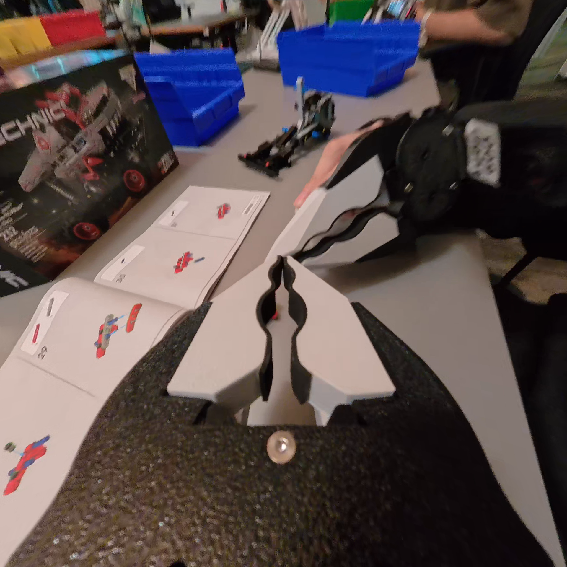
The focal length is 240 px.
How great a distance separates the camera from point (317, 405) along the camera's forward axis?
7.4cm

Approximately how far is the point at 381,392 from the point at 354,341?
18mm

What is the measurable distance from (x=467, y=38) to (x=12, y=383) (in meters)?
1.177

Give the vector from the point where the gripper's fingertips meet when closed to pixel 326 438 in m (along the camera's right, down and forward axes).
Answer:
(0.009, 0.048, -0.101)

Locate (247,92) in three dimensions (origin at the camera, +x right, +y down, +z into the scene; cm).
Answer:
(-9.7, -52.0, 64.7)

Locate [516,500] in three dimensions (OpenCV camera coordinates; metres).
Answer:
(0.124, 0.115, 0.126)

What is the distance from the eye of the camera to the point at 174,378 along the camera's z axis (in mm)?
68

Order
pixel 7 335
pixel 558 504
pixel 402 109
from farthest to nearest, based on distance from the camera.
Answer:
1. pixel 402 109
2. pixel 7 335
3. pixel 558 504

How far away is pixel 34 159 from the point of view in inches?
8.79

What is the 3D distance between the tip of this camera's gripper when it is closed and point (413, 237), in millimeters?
114

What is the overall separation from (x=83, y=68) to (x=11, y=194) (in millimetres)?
153

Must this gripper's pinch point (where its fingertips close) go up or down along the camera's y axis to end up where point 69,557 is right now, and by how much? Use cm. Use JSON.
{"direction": "down", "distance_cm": 5.7}

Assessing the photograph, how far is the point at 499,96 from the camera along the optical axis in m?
0.832

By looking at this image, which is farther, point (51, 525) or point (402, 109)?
point (402, 109)

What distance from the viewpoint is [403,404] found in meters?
0.062

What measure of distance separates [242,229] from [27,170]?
0.660ft

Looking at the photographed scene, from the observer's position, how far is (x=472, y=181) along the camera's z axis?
19.6 centimetres

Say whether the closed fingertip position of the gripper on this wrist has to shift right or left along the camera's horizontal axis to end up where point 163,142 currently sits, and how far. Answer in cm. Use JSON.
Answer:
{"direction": "left", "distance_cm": 18.2}

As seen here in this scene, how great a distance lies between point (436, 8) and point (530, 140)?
1079mm

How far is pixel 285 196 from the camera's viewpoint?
31.9 centimetres

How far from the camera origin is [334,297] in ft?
0.328

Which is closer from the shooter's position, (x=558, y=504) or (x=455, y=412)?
(x=455, y=412)

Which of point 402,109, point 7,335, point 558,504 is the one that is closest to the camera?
point 558,504

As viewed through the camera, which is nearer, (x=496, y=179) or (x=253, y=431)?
(x=253, y=431)

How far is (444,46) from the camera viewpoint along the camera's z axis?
71.4 cm

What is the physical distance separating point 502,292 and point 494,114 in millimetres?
268

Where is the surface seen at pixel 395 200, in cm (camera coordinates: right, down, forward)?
(8.5, -6.3, 18.0)
